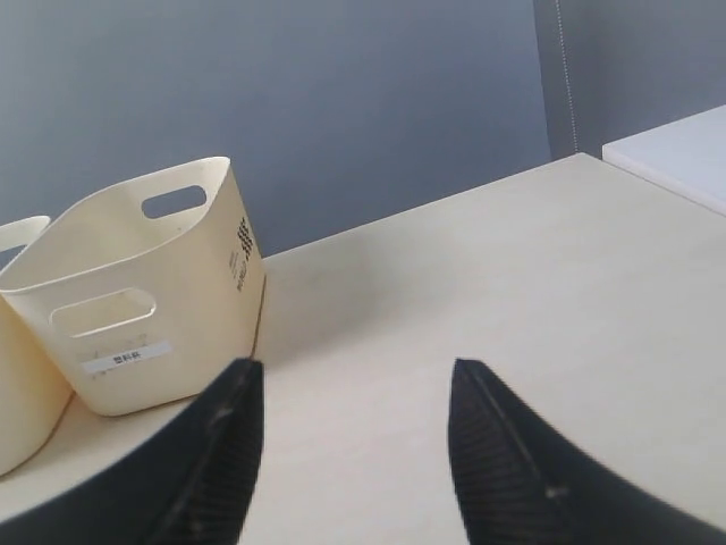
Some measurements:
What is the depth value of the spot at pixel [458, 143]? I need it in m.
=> 0.994 m
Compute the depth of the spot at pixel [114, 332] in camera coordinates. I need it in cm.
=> 43.8 cm
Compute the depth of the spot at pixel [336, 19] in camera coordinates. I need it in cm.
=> 87.9 cm
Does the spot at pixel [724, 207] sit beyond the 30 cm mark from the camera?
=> yes
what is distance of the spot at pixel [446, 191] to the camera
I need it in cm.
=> 102.8 cm
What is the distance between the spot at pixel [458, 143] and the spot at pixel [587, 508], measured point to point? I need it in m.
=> 0.964 m
